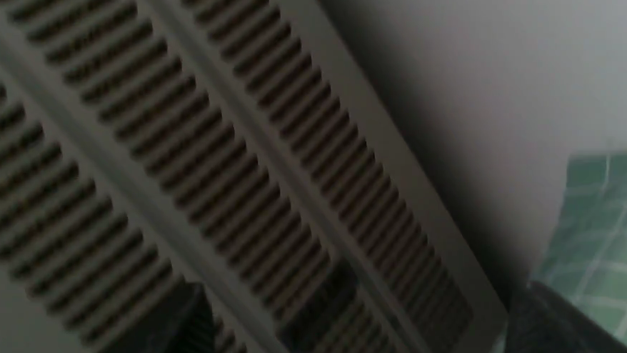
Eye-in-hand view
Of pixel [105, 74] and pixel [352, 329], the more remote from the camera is pixel [352, 329].
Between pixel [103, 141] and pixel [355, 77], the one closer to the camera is pixel [103, 141].
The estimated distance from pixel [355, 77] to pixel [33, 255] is 323 millimeters.
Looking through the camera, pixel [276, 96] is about 555 millimeters away.
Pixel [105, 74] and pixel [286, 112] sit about 161 millimeters from each other.
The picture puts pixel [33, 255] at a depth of 431 millimeters.
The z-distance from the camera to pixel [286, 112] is 562 millimeters.
